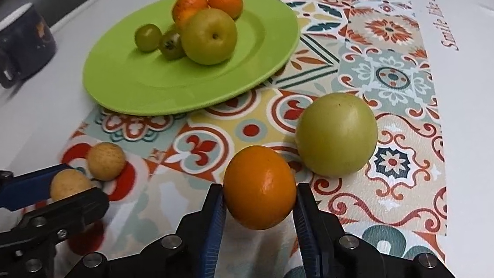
Q: Tell me the width of the orange in the real world. Measure in centimetres. Reply in plain English.
A: Around 3.1 centimeters, I'd say.
Q: Given the orange and the large green apple, return the one closer to the camera. Reply in plain English.
A: The orange is nearer.
